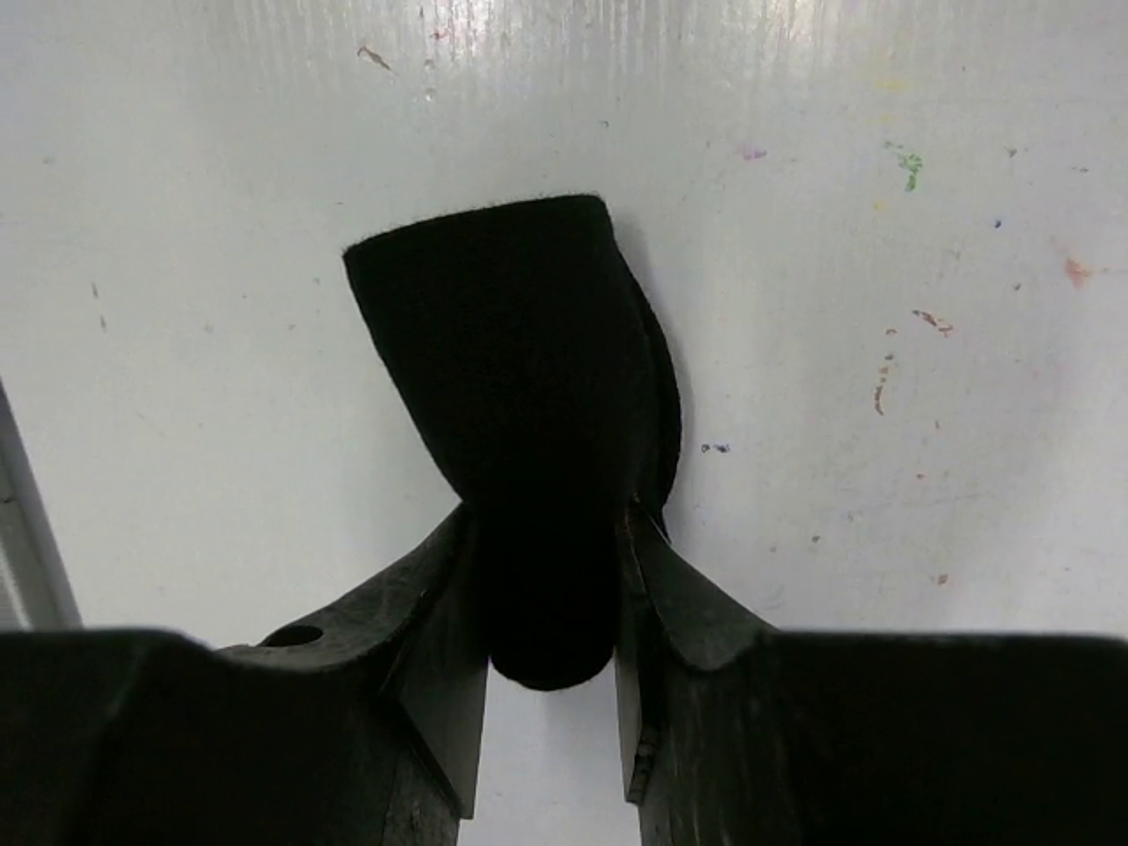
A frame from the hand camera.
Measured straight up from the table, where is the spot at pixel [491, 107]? About 0.0cm
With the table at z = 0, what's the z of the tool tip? About 1.7cm
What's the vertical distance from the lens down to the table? About 14.8cm
